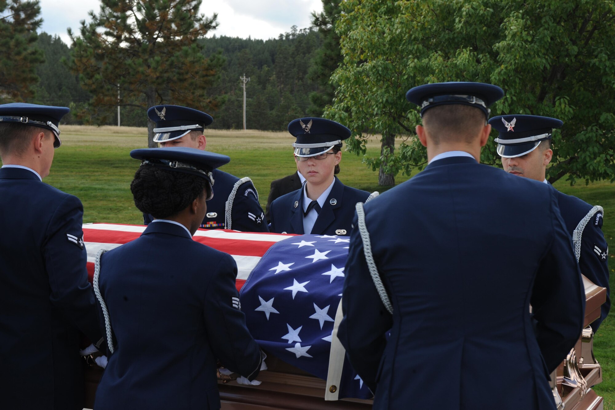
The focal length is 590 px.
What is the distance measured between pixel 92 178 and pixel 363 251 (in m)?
21.9

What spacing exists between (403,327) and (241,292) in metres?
0.96

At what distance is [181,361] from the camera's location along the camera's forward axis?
2125 millimetres

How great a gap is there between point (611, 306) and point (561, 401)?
6.90m

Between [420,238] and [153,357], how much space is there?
3.45 feet

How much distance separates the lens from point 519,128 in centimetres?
362

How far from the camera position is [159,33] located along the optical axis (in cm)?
2689

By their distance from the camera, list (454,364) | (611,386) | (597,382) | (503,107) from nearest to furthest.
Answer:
(454,364)
(597,382)
(611,386)
(503,107)

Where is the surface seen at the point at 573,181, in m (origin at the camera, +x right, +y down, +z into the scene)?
(4.91, -0.44, 10.88)

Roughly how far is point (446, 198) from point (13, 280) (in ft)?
6.11

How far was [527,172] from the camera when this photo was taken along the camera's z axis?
3635 millimetres

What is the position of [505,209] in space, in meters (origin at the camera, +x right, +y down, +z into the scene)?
(0.60, 0.01, 1.80)

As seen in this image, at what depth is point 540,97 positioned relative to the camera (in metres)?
10.4

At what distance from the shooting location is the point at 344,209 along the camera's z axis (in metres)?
4.01

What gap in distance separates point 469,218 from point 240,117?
75757 mm

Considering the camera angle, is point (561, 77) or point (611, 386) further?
point (561, 77)

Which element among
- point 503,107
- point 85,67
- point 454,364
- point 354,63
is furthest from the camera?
point 85,67

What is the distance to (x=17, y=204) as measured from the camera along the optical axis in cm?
255

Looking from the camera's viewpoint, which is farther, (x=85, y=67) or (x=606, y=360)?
(x=85, y=67)

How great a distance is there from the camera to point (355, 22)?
1352 centimetres

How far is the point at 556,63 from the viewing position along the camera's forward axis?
1005cm

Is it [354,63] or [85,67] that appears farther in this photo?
[85,67]

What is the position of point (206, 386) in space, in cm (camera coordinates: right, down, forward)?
(-37, 67, 217)
